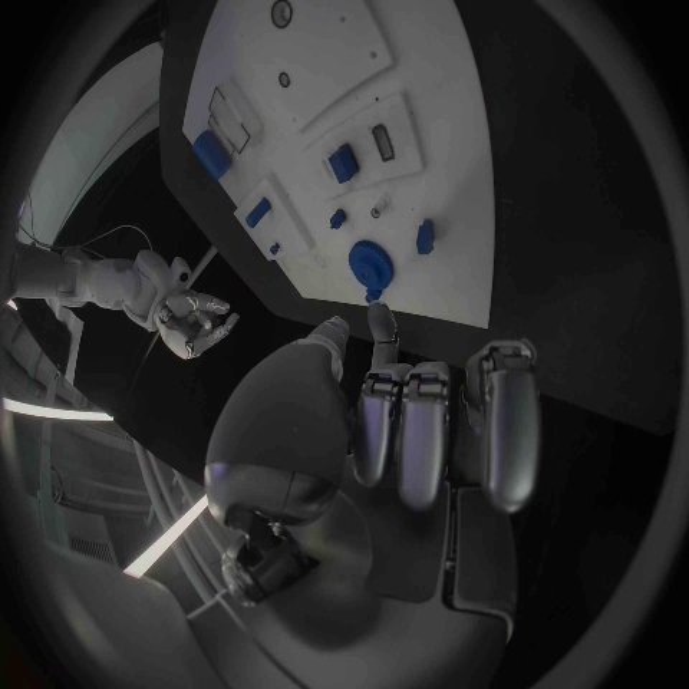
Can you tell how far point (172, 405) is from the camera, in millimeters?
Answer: It's 949mm away.
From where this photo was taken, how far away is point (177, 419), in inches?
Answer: It's about 37.4in away.
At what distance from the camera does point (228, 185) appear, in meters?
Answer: It's about 0.265m away.
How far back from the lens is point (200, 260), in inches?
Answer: 47.4in from the camera.
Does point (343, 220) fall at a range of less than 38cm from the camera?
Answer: Yes
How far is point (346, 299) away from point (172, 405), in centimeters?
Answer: Approximately 132.6cm.
